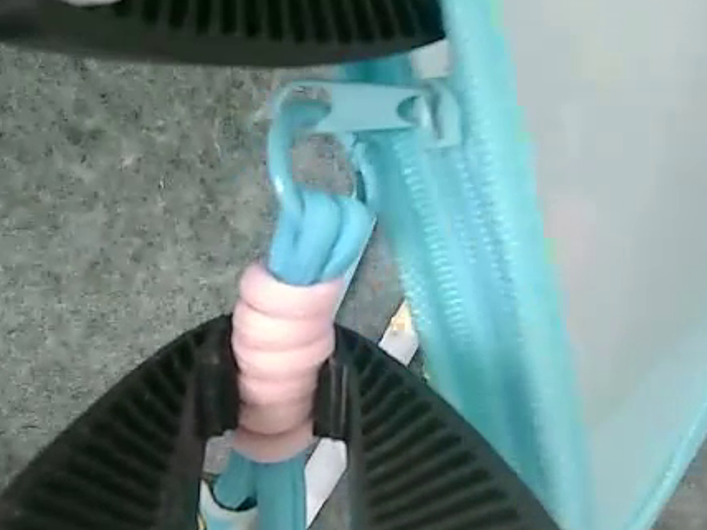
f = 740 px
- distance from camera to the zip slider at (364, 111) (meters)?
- 0.125 m.
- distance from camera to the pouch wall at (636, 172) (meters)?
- 0.244 m.
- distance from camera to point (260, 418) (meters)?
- 0.125 m.
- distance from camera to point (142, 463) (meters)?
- 0.096 m.
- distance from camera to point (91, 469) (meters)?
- 0.094 m.
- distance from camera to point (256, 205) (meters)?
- 0.245 m.
